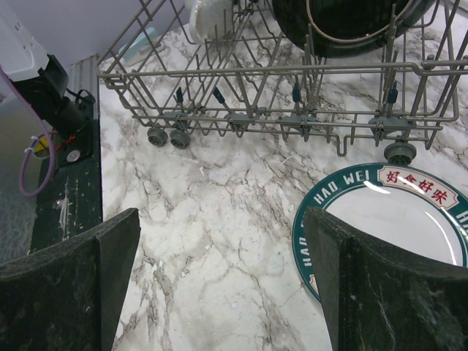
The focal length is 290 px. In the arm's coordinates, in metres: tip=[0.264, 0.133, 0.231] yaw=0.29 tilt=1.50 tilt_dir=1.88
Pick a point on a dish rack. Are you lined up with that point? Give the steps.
Dish rack: at (241, 83)
Going straight down, the gripper lands at: (274, 303)
Offset right in the image ~ -0.002 m
Offset up in the image ~ 0.209 m
Image right, in the arm's axes = (cos(yaw), sin(yaw)) = (cos(0.29), sin(0.29)) = (0.958, 0.286)
Image up, in the arm's axes = (-sin(yaw), cos(yaw)) = (-0.286, 0.958)
Move = offset right * image right + offset up * image up = -0.002 * (0.958, 0.286) + 0.209 * (-0.286, 0.958) = (-0.062, 0.200) m
Goal = tip + move = (0.264, 0.133) + (-0.062, 0.200) = (0.202, 0.333) m
Distance to move = sqrt((-0.062)**2 + 0.200**2) = 0.209 m
Lined up (within 0.02 m)? 0.209 >= 0.02, so no
